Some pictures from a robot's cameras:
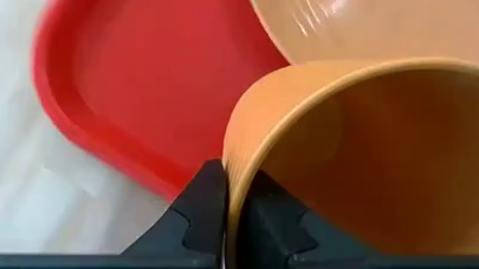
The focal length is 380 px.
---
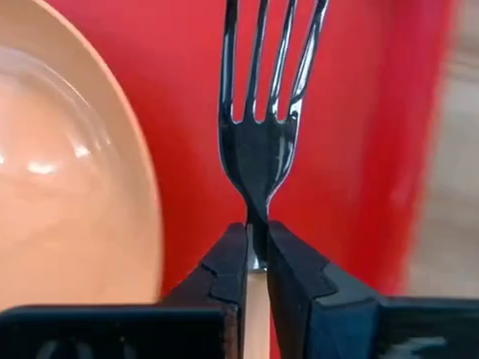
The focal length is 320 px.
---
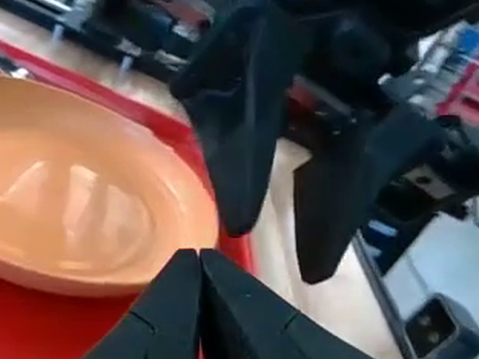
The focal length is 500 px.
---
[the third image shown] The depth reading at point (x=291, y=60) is 0.185 meters.
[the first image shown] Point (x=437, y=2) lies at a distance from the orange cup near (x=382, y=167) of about 0.176 meters.
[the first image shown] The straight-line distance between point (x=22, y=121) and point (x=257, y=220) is 0.224 meters.
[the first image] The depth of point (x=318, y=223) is 0.071 meters.
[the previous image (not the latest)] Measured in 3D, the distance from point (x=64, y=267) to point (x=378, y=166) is 0.170 meters.
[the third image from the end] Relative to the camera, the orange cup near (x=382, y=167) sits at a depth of 0.142 meters.
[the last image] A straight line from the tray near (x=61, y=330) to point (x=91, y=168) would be 0.171 meters long.
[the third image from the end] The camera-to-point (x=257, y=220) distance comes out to 0.077 meters.
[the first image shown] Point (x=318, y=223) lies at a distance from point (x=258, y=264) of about 0.015 meters.
